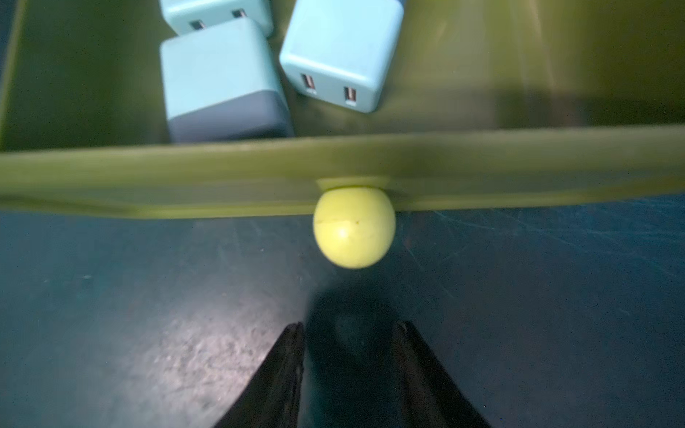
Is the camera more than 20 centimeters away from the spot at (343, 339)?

no

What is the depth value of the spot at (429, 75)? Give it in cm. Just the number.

11.5

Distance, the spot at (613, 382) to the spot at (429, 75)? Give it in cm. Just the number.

14.3

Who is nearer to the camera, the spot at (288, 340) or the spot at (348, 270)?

spot at (288, 340)

